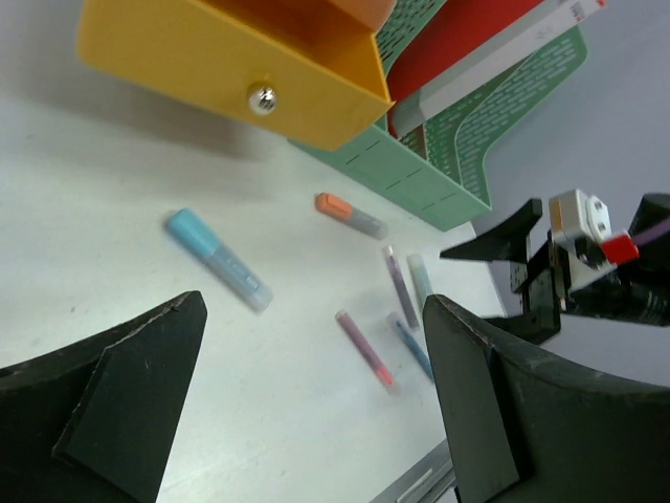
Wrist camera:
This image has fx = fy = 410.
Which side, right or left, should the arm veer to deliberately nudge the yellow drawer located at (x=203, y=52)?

left

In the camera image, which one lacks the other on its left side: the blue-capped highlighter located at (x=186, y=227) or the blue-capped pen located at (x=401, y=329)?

the blue-capped highlighter

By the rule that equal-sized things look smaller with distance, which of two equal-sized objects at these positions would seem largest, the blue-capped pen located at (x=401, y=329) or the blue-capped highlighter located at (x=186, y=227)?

the blue-capped highlighter

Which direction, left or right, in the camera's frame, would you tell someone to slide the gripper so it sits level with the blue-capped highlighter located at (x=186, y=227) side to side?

left

